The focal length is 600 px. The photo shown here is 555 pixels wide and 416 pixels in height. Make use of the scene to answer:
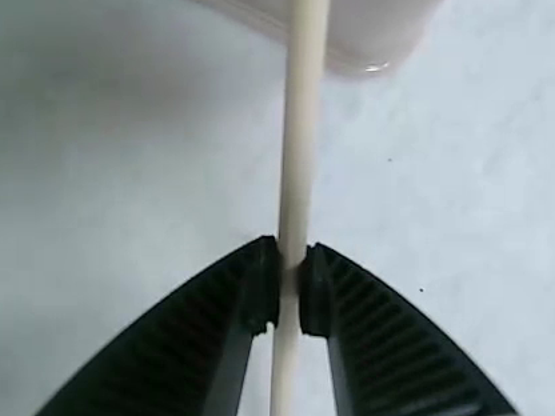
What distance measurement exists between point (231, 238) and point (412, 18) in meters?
0.09

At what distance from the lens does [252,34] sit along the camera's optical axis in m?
0.20

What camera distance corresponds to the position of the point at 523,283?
19.7 centimetres

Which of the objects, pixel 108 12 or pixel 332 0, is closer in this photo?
pixel 332 0

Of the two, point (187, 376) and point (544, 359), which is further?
point (544, 359)

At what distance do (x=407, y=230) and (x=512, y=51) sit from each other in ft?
0.24

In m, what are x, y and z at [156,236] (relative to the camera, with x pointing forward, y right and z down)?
(0.193, -0.038, 0.009)

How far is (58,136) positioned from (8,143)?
0.048 ft

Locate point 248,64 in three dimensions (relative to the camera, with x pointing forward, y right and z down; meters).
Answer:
(0.196, -0.009, -0.047)

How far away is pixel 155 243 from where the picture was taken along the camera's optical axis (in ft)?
0.63

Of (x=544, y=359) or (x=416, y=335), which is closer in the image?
(x=416, y=335)

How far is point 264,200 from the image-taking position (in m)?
0.20

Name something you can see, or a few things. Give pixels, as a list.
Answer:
- held chopstick [310, 66]

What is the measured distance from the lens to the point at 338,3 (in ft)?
0.48

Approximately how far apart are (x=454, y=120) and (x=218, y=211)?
0.08 meters

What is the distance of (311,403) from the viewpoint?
0.635ft

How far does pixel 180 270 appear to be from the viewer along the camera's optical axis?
7.62 inches

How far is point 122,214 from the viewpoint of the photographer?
19.3 cm
